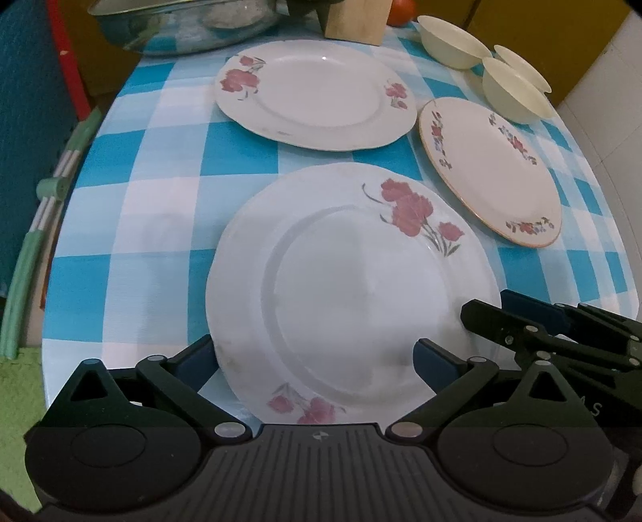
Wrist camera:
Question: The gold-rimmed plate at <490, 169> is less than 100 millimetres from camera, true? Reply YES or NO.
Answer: NO

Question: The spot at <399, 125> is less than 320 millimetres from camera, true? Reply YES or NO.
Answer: YES

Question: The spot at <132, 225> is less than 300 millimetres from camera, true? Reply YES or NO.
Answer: YES

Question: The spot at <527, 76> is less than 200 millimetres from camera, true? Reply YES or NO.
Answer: NO

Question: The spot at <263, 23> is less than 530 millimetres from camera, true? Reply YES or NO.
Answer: YES

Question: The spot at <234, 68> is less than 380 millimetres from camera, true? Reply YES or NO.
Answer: YES

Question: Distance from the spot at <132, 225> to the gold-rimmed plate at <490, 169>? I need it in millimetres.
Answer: 294

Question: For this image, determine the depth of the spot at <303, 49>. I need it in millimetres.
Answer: 242

